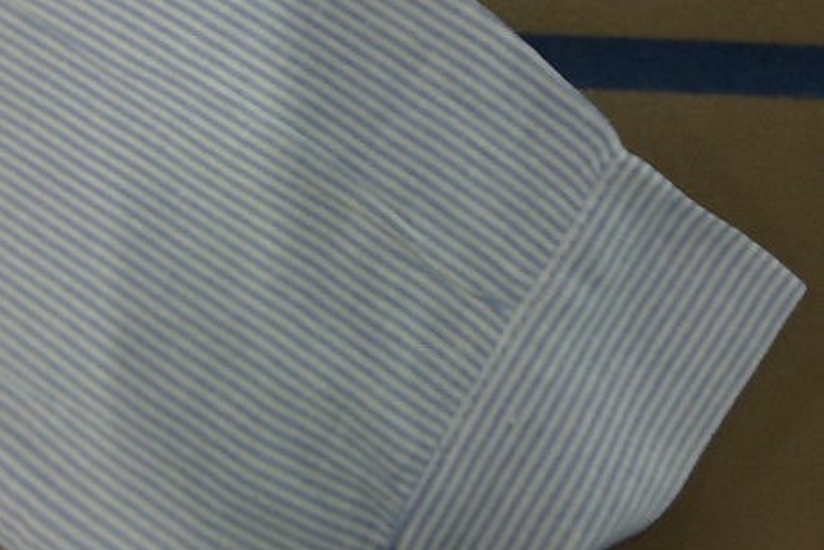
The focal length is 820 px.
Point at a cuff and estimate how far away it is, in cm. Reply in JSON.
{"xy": [628, 349], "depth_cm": 14.6}
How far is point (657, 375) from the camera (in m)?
0.146
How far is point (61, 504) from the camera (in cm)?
14.7
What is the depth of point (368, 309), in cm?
15.0
